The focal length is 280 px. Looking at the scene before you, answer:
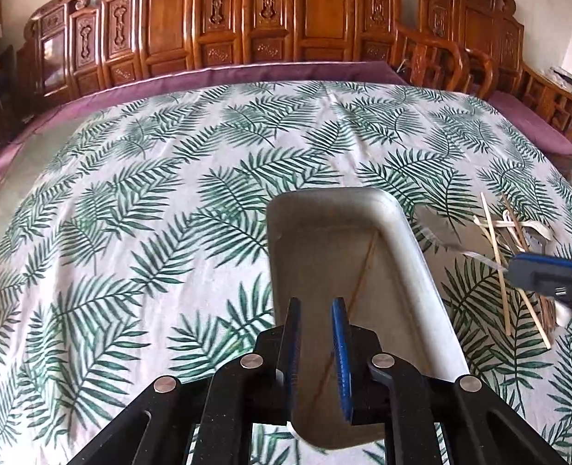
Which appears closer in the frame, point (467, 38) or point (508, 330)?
point (508, 330)

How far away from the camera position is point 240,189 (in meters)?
0.345

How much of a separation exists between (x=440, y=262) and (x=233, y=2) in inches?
50.39

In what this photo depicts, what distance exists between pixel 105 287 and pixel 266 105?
0.418 m

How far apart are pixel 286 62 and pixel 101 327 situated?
1.220 metres

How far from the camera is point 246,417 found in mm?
64

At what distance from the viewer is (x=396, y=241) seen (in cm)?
25.2

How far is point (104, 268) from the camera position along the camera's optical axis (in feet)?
0.887

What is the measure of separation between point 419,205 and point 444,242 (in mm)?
62

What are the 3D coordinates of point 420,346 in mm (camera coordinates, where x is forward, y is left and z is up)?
(207, -112, -97)

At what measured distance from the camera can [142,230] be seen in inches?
12.01

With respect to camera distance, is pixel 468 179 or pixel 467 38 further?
pixel 467 38

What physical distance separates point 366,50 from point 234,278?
124.5cm

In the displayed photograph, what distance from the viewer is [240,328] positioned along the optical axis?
230 mm

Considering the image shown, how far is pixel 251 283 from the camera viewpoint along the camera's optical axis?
0.850ft

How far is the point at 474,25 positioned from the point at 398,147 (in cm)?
129.6

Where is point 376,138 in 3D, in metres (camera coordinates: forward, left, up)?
(0.425, -0.144, 0.153)

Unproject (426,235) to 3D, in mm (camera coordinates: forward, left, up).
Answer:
(292, -157, -3)

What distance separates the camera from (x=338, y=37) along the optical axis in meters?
1.025

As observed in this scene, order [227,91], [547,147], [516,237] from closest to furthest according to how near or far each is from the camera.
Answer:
[516,237] < [227,91] < [547,147]

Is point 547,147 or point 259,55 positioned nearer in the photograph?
point 547,147

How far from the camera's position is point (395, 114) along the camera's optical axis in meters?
0.492

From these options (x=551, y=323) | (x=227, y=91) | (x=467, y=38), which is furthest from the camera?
(x=467, y=38)
